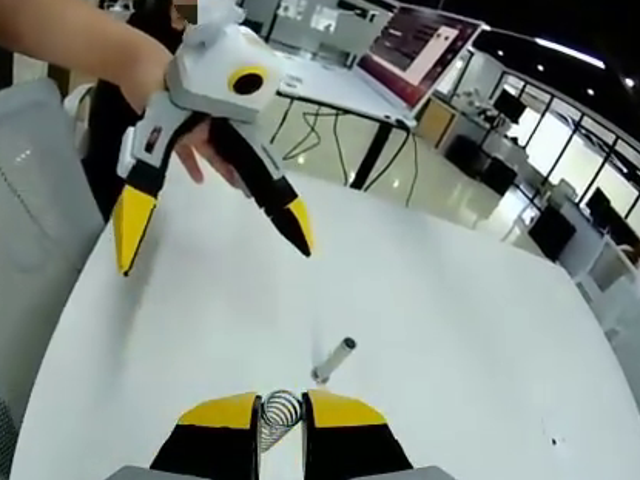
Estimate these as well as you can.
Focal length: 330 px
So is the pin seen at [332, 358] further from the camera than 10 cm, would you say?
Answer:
yep
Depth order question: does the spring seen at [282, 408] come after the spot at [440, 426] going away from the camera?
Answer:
nope
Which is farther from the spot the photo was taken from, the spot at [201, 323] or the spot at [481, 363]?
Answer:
spot at [481, 363]
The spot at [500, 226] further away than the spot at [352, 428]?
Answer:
yep
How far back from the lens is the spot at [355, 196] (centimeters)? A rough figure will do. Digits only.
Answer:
57
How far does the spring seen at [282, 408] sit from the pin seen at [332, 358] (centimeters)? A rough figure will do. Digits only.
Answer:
14
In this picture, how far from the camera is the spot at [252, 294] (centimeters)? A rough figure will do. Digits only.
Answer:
31
